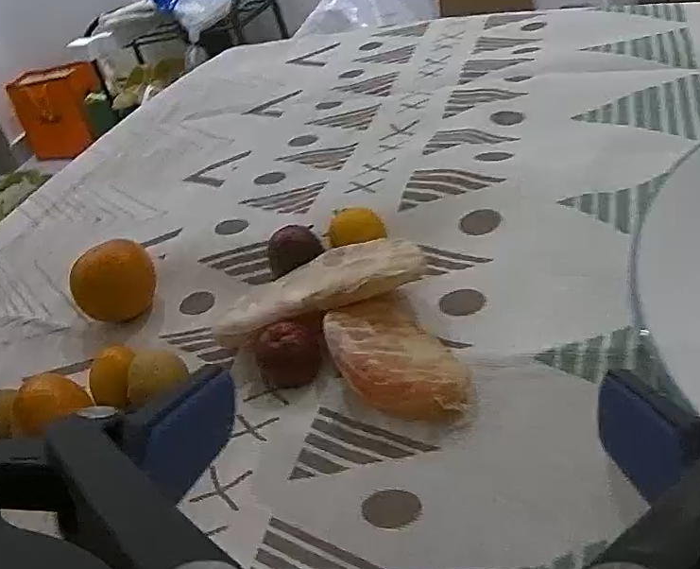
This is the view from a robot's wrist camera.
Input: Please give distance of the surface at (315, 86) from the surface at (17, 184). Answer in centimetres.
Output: In the real scene, the surface at (315, 86) and the surface at (17, 184) are separated by 245.3 cm, point to point.
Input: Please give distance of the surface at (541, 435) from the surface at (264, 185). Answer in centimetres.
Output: In the real scene, the surface at (541, 435) and the surface at (264, 185) are separated by 22.9 cm, point to point.
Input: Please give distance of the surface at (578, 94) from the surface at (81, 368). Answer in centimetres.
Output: In the real scene, the surface at (578, 94) and the surface at (81, 368) are separated by 30.3 cm, point to point.
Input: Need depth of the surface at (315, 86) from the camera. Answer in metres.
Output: Looking through the camera, the surface at (315, 86) is about 0.498 m away.
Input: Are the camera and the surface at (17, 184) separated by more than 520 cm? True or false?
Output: false
